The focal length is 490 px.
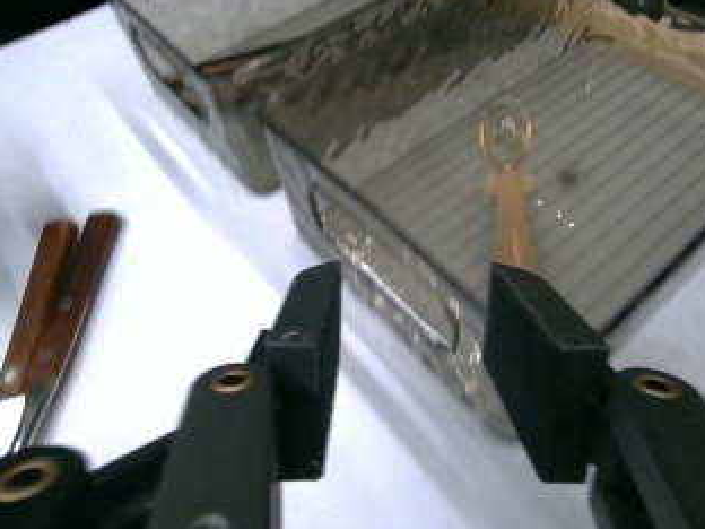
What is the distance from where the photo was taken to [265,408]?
0.209ft

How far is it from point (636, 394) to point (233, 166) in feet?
0.797

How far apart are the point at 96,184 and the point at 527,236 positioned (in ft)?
0.824

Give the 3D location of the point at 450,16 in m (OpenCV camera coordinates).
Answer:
(0.054, -0.137, 0.268)

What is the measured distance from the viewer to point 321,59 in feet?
0.778

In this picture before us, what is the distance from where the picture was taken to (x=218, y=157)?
29.2 centimetres

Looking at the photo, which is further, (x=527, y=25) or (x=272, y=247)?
(x=527, y=25)

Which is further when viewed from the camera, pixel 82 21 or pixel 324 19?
pixel 82 21

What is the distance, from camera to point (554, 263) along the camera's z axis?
22.9 centimetres

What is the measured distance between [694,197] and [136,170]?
312 millimetres

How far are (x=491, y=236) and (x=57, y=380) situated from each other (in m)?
0.210

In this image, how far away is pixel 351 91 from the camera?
251mm

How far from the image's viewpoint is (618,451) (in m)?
0.065

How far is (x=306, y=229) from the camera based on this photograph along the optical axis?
0.237 metres

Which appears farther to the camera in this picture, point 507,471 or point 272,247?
point 272,247

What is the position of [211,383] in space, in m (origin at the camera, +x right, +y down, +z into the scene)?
(-0.020, 0.017, 0.069)

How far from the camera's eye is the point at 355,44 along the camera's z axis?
244 mm

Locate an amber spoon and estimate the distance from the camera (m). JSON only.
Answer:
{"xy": [511, 209], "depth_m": 0.244}
